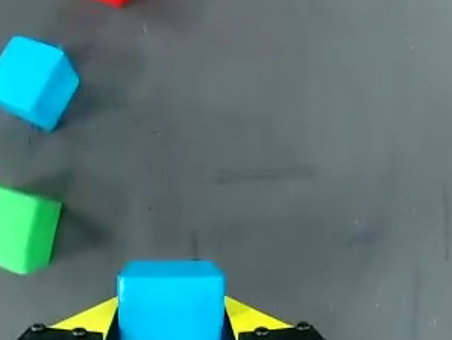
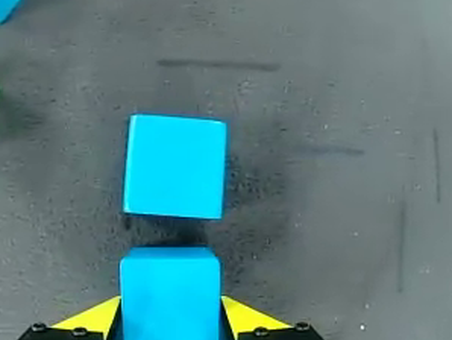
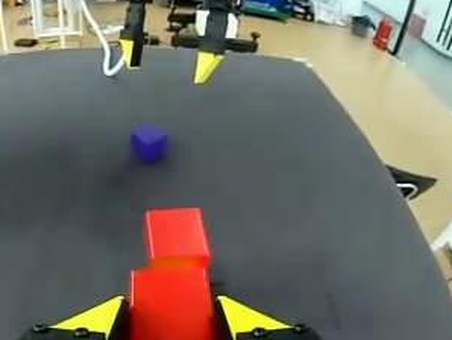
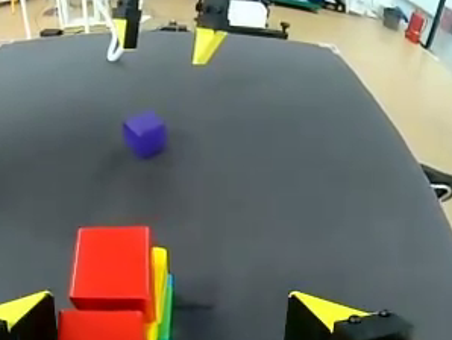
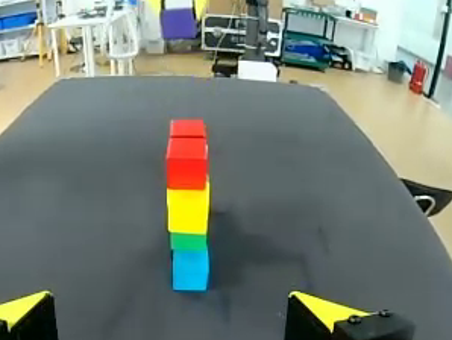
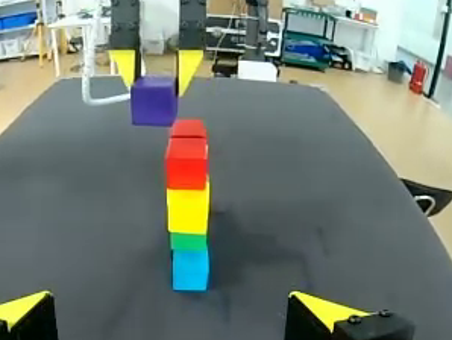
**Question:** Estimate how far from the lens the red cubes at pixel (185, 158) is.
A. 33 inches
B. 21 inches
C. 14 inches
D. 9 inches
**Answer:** D. 9 inches

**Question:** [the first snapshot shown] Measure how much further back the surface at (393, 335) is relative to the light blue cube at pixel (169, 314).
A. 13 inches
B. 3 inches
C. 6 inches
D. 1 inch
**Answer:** B. 3 inches

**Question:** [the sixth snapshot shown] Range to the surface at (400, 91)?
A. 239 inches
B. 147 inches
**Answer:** B. 147 inches

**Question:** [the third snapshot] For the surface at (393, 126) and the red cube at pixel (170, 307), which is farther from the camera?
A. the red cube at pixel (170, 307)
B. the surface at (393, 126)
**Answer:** B. the surface at (393, 126)

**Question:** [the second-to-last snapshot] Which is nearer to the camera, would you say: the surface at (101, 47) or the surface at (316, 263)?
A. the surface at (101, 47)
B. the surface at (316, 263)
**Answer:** B. the surface at (316, 263)

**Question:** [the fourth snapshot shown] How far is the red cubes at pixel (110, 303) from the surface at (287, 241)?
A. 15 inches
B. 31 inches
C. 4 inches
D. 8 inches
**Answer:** D. 8 inches

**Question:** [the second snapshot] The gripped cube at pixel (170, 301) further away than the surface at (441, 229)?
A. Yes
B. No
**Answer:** B. No

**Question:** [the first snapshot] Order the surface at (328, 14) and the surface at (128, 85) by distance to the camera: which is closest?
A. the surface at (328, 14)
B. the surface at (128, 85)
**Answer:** B. the surface at (128, 85)

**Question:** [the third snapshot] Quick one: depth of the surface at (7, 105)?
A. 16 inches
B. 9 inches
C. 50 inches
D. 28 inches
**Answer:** A. 16 inches

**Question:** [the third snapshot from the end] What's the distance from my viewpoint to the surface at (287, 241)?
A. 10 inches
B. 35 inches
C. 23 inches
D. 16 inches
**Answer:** A. 10 inches

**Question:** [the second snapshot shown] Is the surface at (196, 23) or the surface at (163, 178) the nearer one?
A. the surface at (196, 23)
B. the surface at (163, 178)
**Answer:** B. the surface at (163, 178)

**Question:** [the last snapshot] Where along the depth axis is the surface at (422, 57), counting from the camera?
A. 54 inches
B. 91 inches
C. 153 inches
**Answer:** C. 153 inches

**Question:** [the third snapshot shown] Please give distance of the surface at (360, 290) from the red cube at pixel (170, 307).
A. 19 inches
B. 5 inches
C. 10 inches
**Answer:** C. 10 inches

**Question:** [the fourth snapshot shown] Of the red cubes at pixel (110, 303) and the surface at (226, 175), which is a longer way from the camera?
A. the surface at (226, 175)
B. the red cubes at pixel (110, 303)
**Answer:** A. the surface at (226, 175)

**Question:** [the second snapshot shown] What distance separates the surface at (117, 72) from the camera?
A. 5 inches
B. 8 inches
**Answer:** A. 5 inches

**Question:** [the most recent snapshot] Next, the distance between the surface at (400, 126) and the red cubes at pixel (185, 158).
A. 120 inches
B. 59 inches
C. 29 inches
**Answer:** A. 120 inches

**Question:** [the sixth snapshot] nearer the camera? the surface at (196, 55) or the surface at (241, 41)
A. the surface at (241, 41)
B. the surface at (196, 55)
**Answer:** B. the surface at (196, 55)

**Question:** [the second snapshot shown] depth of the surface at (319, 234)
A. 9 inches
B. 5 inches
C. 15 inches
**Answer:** B. 5 inches

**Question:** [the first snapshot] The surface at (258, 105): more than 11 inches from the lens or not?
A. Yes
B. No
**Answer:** B. No

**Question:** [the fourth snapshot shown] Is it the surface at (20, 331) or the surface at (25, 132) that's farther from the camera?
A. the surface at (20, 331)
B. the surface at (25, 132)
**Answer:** B. the surface at (25, 132)

